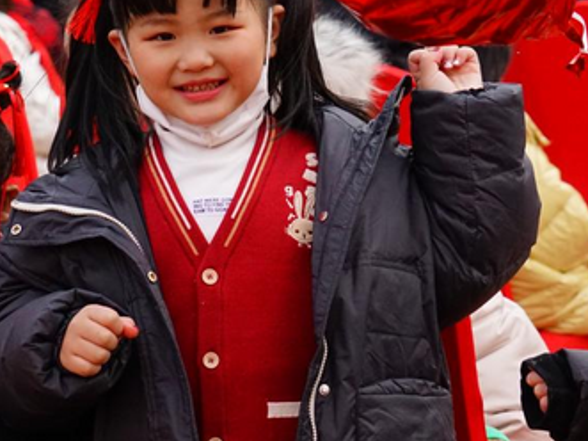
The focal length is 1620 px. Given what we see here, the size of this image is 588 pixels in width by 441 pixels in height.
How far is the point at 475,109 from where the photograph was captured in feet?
6.85

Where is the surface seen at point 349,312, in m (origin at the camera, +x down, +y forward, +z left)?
(0.12, 2.08, -0.07)

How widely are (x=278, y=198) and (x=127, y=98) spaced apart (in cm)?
29

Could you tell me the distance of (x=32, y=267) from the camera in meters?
2.19

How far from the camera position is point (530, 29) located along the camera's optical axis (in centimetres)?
210

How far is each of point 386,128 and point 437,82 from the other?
9cm

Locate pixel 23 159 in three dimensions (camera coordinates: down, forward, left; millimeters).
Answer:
(-117, 3084, 517)

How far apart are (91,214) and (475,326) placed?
0.92 m

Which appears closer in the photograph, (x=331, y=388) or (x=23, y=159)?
(x=331, y=388)

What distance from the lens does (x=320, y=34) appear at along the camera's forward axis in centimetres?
266

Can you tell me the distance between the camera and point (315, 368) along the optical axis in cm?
207

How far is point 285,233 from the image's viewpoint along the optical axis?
2.20m

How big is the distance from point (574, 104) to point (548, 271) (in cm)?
146

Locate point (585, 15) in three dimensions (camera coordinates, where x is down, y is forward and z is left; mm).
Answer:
(-608, 4806, -862)

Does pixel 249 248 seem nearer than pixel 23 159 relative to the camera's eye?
Yes

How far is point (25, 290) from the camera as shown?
7.23ft

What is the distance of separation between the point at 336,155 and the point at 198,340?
0.31 meters

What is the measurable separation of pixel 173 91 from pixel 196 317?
0.31 meters

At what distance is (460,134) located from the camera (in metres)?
2.09

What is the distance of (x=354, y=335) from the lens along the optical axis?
208cm

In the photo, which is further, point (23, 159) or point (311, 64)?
point (23, 159)
